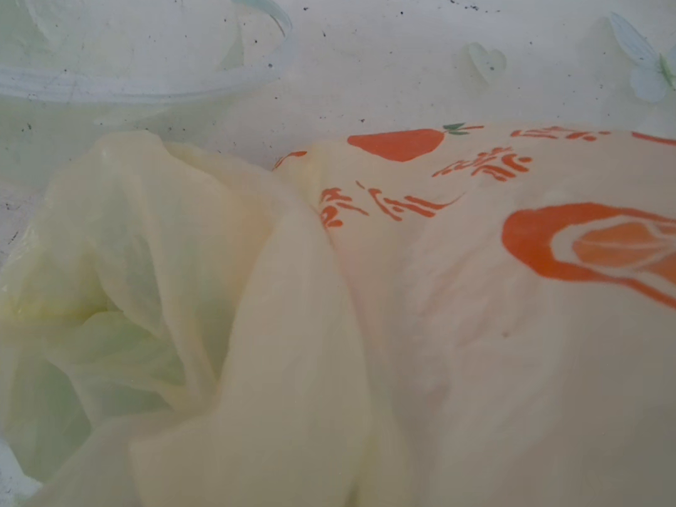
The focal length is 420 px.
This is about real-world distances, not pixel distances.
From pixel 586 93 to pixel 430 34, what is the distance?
142 mm

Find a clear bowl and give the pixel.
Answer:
(51,74)

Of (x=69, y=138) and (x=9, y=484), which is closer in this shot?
(x=9, y=484)

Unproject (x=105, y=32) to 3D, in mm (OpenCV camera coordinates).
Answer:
(-146, -131, 230)

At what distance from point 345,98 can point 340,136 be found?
0.029 m

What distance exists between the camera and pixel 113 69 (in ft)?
0.750

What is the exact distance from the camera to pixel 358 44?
306 millimetres

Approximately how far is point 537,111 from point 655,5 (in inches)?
8.12

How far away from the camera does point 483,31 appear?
35.7 cm

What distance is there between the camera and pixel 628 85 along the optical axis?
0.409m

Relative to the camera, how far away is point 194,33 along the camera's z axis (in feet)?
0.835

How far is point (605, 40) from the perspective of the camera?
41.1 centimetres

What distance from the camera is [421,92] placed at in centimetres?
32.0

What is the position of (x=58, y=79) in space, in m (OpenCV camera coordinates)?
(-0.166, -0.096, 0.214)

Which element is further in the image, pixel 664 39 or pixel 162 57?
pixel 664 39

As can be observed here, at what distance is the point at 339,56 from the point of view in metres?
0.297

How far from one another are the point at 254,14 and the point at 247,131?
0.086 metres

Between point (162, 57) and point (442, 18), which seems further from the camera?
point (442, 18)
